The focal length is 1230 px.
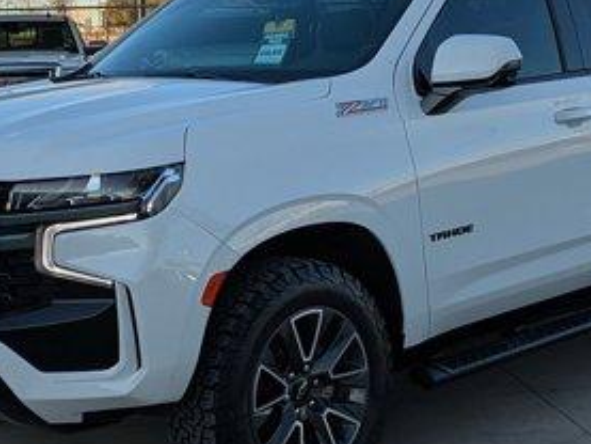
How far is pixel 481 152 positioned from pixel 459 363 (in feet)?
2.58

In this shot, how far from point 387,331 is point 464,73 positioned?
3.12ft

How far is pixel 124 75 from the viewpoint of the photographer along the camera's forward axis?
4937mm

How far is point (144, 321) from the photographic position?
3.60m

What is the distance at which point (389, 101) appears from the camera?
4272 millimetres

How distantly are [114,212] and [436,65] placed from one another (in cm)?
131

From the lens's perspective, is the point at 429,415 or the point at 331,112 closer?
the point at 331,112

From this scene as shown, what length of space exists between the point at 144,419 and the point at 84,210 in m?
1.91

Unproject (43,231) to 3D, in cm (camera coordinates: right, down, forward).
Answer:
(-73, 3, 361)

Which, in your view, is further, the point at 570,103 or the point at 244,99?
the point at 570,103

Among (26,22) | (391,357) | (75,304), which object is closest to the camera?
(75,304)

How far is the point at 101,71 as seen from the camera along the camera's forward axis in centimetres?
516

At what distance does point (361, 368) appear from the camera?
4.21 m

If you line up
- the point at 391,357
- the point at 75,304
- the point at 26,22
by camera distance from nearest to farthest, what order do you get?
1. the point at 75,304
2. the point at 391,357
3. the point at 26,22

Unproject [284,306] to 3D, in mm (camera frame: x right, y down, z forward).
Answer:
(-33, 266, 3921)

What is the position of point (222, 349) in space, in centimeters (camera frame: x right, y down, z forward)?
(-22, 39, 383)

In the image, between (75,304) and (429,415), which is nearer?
(75,304)

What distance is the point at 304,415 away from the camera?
412 centimetres

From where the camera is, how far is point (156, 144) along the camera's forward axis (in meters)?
3.66

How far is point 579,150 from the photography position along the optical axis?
4941mm

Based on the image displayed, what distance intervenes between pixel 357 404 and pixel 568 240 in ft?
4.12

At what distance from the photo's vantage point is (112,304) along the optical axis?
3.60 meters

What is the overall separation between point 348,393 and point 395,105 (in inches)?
39.7
